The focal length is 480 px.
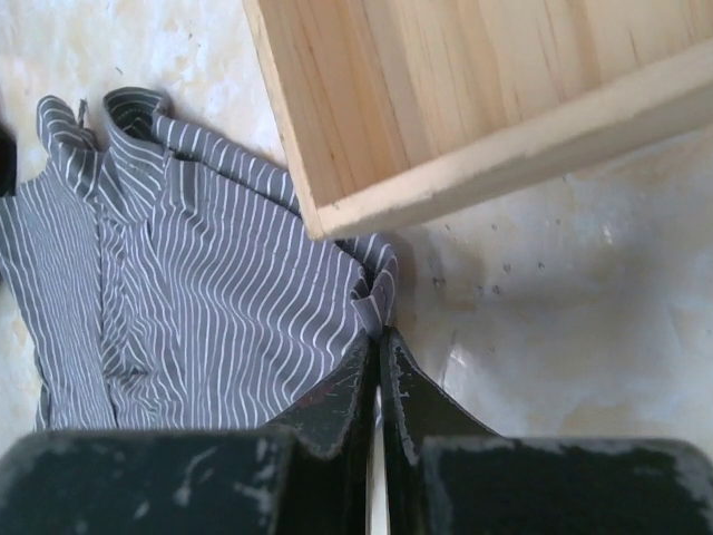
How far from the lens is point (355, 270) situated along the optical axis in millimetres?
166

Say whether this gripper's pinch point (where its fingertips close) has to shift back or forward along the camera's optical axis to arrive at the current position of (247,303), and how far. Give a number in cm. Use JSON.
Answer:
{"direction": "forward", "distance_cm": 6.0}

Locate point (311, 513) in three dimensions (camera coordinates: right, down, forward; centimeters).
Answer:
(-0.4, 2.3, 4.4)

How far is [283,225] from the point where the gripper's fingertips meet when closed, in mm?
66

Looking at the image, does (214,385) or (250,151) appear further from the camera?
(214,385)

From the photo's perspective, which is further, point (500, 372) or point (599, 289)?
point (500, 372)

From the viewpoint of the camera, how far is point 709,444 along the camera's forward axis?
11.0 cm

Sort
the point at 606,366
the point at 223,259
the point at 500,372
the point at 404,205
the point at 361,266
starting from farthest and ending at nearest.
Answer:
the point at 223,259
the point at 361,266
the point at 500,372
the point at 606,366
the point at 404,205

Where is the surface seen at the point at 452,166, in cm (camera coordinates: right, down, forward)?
(1.9, -1.9, 9.2)

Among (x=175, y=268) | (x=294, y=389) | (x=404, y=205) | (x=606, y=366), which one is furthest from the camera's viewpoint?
(x=175, y=268)

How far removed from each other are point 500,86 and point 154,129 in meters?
0.17

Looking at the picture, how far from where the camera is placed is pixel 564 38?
11.6 cm

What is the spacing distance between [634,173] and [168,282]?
8.41 inches

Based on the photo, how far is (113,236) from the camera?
0.28 m

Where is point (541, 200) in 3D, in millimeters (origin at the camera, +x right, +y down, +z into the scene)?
(51, -18, 129)

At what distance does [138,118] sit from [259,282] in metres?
0.11

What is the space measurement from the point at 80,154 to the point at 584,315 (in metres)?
0.27

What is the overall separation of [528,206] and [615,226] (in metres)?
0.02

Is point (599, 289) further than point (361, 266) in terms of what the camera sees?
No

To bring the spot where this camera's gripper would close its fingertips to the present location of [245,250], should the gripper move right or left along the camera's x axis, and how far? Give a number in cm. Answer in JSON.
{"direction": "left", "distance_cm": 5.4}

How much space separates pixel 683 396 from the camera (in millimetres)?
112

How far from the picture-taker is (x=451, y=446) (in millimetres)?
32

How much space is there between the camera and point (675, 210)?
108mm

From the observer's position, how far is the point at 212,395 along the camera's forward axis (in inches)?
9.26

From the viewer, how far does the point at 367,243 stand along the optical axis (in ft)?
0.54

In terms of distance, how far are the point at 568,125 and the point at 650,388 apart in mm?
78

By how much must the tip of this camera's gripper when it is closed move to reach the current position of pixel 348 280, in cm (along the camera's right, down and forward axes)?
(-1.0, -1.7, 2.2)
